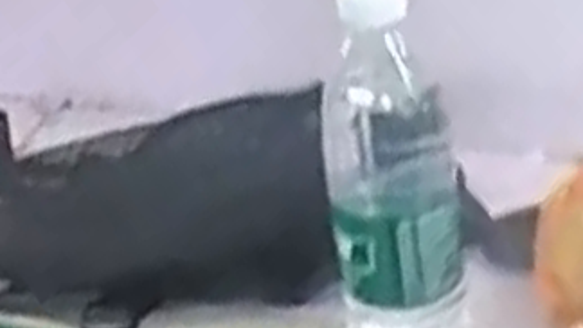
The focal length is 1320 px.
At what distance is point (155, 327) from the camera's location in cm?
78.7

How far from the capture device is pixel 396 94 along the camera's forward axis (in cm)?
64.5

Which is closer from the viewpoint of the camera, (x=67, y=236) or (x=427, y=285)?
(x=427, y=285)

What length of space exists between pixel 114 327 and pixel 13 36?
249 mm

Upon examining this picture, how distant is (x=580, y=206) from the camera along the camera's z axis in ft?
2.221

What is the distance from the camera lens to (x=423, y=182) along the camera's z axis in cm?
63.1

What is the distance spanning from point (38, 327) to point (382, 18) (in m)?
0.305

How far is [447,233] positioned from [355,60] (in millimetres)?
98

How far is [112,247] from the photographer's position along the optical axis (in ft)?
3.373

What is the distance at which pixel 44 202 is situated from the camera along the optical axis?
37.81 inches

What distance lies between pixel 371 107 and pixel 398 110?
1.3 cm

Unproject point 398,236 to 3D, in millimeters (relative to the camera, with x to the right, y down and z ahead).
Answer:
(52, 35, 640)

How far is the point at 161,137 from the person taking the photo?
0.992m

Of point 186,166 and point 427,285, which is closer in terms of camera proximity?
point 427,285

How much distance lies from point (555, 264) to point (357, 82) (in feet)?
0.494

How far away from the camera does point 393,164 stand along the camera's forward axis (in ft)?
2.034

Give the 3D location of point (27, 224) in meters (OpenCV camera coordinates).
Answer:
(-0.190, 0.044, 0.976)

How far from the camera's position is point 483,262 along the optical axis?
2.573 feet

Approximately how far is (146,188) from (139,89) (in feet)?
0.479

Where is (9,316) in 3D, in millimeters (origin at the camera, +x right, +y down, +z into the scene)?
(-171, 93, 819)
